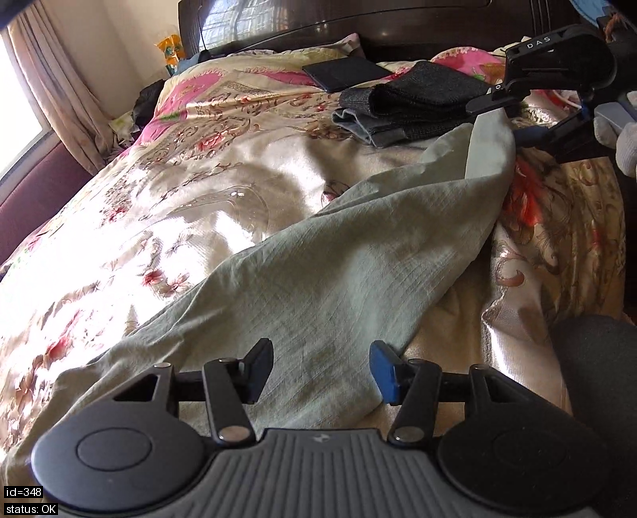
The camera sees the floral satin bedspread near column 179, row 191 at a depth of 44.8 cm.
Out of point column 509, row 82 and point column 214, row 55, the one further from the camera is point column 214, row 55.
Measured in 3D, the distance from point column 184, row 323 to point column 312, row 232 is 11.7 cm.
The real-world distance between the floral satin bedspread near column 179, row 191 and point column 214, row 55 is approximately 94.2 cm.
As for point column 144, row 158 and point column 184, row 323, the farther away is point column 144, row 158.
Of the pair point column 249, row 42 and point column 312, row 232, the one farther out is point column 249, row 42.
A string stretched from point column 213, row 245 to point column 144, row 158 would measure 55.0 cm.
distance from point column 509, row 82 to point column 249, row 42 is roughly 113.4 cm
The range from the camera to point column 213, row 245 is 28.9 cm.
